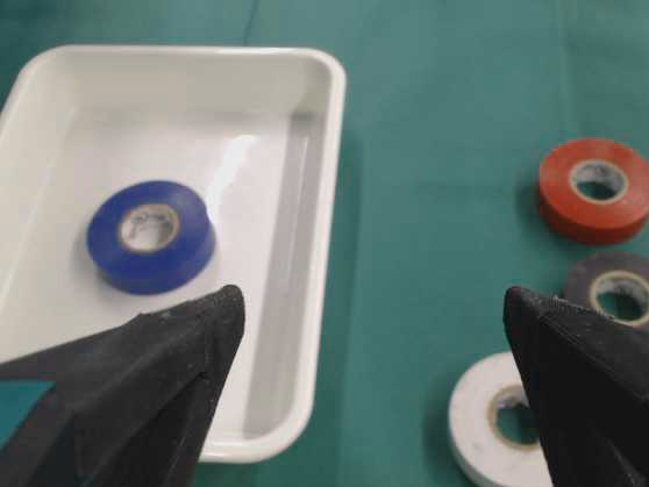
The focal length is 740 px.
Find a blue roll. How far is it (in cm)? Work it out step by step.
Pixel: (151, 233)
Edge pixels: (98, 264), (206, 210)
Size in the image = √((206 - 98)² + (264 - 210)²) = 121 px
Actual size ≈ 7.3 cm
Distance from the camera = focal length · actual size / size in the image = 740 · 7.3 / 121 = 44.6 cm
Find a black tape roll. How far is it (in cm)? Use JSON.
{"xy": [621, 278], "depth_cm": 43.5}
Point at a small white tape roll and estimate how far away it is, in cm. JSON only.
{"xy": [510, 470], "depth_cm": 37.3}
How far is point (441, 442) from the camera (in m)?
0.402
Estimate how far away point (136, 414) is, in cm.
10.8
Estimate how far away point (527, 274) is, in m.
0.459
